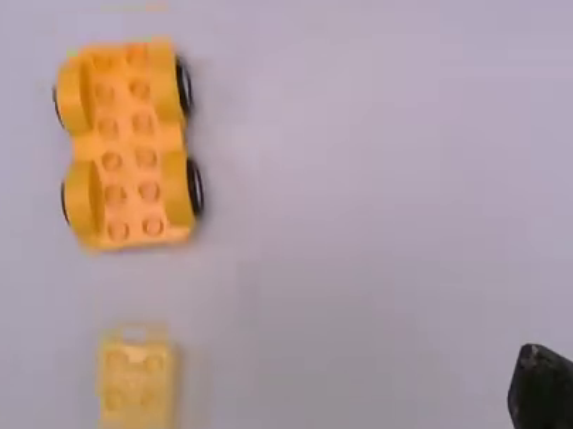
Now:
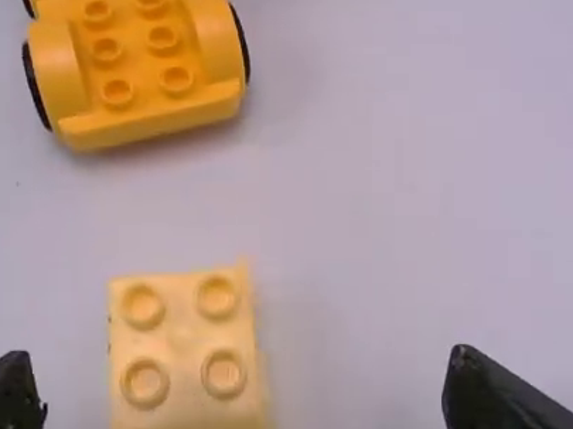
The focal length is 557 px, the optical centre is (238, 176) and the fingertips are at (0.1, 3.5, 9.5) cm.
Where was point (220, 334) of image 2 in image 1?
[151, 379]
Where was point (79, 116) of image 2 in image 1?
[93, 237]
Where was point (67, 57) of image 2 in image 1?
[85, 200]
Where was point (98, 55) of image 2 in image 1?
[106, 197]
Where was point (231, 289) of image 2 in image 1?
[160, 359]
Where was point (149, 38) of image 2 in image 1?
[138, 193]
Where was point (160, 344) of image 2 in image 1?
[122, 381]
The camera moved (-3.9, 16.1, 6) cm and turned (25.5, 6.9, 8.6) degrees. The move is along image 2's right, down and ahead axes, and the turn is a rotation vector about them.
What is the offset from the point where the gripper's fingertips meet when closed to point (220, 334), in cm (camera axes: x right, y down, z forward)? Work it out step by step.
Same point in image 1: (151, 379)
Lens distortion: small
With the camera's turn undone = (151, 379) rotated by (-25.5, -6.9, -8.6) degrees = (103, 780)
Parallax in y = 780 - 334 = 446 px
Pixels from centre = 780 - 176 = 604 px
Depth = (focal length * move down - pixels from centre * move ahead) / parallax = (557 * 16.1 - 604 * 6) / 446 = (8967.7 - 3624) / 446 = 5343.7 / 446 = 12.0 cm
Right of the camera = (x - centre x) * depth / focal length = (220 - 238) * 12.0 / 557 = -0.4 cm
Down from the camera = (y - centre y) * depth / focal length = (334 - 176) * 12.0 / 557 = 3.4 cm
From the fingertips = (right, down, depth) - fingertips = (-0.4, 3.4, 12.0) - (0.1, 3.5, 9.5) = (-0.5, -0.1, 2.5) cm
Between the fingers? no
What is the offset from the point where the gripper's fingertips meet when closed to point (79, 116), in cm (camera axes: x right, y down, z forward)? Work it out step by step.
Same point in image 1: (93, 237)
Lens distortion: small
With the camera's turn undone = (93, 237) rotated by (-25.5, -6.9, -8.6) degrees = (18, 564)
Parallax in y = 564 - 116 = 448 px
Pixels from centre = 564 - 176 = 388 px
Depth = (focal length * move down - pixels from centre * move ahead) / parallax = (557 * 16.1 - 388 * 6) / 448 = (8967.7 - 2328) / 448 = 6639.7 / 448 = 14.8 cm
Right of the camera = (x - centre x) * depth / focal length = (79 - 238) * 14.8 / 557 = -4.2 cm
Down from the camera = (y - centre y) * depth / focal length = (116 - 176) * 14.8 / 557 = -1.6 cm
From the fingertips = (right, down, depth) - fingertips = (-4.2, -1.6, 14.8) - (0.1, 3.5, 9.5) = (-4.3, -5.1, 5.3) cm
Between the fingers? no
